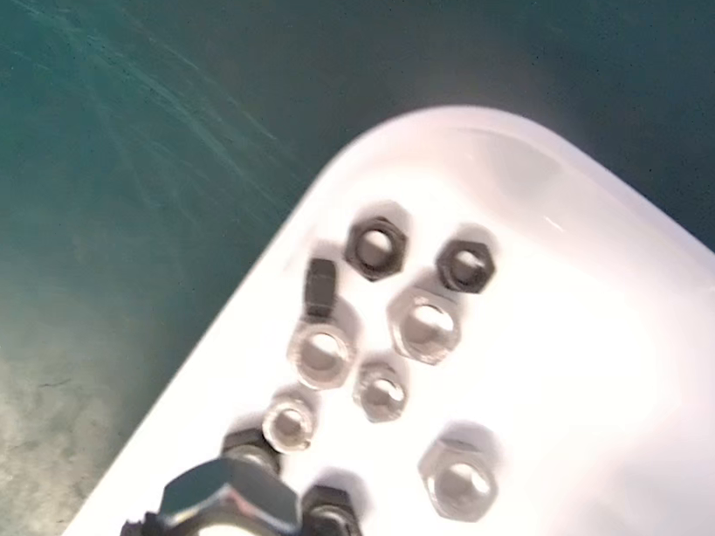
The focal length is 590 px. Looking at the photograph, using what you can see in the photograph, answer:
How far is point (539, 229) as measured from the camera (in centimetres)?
21.7

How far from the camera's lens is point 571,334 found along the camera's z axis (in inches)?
9.87

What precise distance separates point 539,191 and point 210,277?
4.54 inches

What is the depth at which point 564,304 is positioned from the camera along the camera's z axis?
24.9 cm

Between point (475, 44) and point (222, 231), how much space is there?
0.12 meters

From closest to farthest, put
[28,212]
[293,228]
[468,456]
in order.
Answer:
[293,228], [28,212], [468,456]

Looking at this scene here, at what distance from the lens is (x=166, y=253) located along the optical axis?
220mm

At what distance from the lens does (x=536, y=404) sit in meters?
0.25

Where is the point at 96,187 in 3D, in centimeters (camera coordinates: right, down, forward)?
(-10.3, -3.0, 21.4)

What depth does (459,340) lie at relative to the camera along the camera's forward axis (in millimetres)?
235

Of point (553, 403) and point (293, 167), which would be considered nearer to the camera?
point (293, 167)

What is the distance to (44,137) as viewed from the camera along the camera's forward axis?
209mm

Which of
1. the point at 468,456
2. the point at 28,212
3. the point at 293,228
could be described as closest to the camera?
the point at 293,228

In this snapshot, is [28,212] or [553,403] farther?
[553,403]

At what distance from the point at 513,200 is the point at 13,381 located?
19.3cm

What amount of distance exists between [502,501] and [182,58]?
0.20 meters

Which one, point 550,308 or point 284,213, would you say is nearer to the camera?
point 284,213

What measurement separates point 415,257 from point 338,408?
0.06 m

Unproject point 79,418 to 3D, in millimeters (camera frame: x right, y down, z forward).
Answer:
(-109, 56, 215)

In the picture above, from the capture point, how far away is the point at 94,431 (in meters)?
0.22

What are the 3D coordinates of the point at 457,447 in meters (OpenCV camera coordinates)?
(0.033, 0.062, 0.240)

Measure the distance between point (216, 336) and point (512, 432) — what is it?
132 mm

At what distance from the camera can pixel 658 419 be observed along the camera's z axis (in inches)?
9.57
